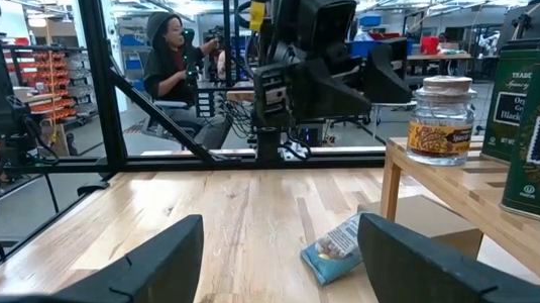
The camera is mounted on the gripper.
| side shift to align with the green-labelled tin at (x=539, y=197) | right 12.7 centimetres |
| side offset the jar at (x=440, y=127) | right 12.4 centimetres |
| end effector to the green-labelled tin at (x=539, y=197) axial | 4.8 centimetres |
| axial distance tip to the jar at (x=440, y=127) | 13.6 centimetres |
